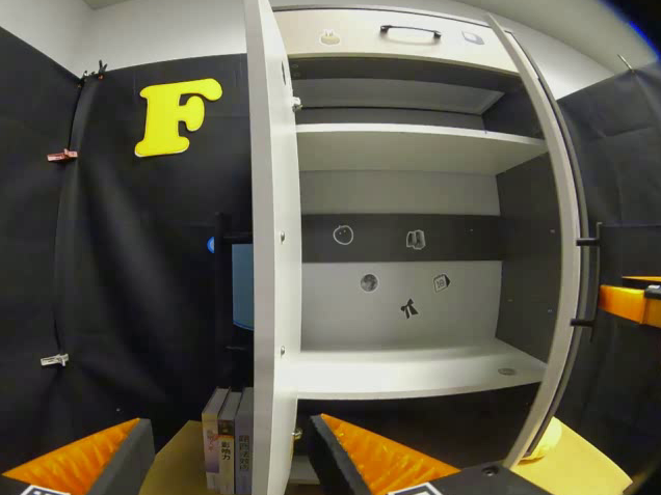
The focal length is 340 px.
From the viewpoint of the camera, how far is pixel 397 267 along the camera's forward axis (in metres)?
0.740

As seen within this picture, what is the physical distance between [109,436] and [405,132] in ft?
1.824

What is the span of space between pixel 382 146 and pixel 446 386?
474 mm

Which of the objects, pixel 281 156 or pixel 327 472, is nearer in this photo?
pixel 327 472

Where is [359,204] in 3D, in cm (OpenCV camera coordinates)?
(6.7, -10.7, 73.9)

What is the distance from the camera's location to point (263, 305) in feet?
0.702

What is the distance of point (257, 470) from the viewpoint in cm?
21.2

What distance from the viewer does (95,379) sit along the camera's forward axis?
0.790 metres

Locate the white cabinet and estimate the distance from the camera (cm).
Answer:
[398, 146], 57.9 cm

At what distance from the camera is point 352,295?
0.731m

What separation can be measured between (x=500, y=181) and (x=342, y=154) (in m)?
0.410

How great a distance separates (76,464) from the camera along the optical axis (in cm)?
6.5

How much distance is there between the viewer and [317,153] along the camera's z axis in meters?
0.612

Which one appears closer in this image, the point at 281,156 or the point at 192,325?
the point at 281,156

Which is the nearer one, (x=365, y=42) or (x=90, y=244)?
(x=365, y=42)

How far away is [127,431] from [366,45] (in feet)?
2.110

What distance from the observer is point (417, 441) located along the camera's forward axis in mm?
581

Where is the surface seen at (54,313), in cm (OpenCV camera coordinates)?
(-82.2, 22.9, 73.2)
